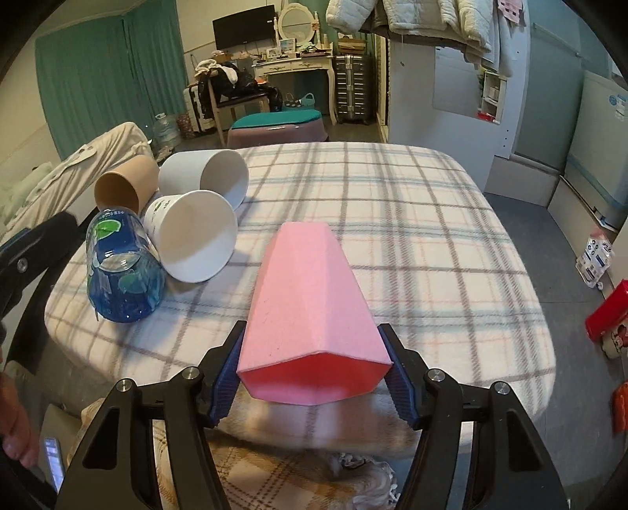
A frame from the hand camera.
Q: Does the pink faceted cup @ (309, 306) lie beyond 46 millimetres of the camera?
A: yes
Q: Between the plaid-covered table @ (412, 219) and pixel (452, 169), how much farther out is the latter in mm?
A: 69 millimetres
Q: Find the distance between pixel (148, 382) and the camera. Measure in mm.
A: 129 millimetres
Q: depth from camera for pixel (452, 250)
Measure in mm.
A: 188 millimetres
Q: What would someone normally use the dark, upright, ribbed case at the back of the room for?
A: Carrying clothes and belongings when travelling
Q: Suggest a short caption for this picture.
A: Gripper around a cup in a lived-in room
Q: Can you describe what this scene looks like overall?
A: A black gripper is around a pink, faceted cup over a table with a plaid cloth, with several other cups lying on their sides to the left. Behind the table is a lived-in room with teal curtains, a dressing table with a mirror, a wall-mounted screen and a dark suitcase. Light-coloured clothing hangs at the top right.
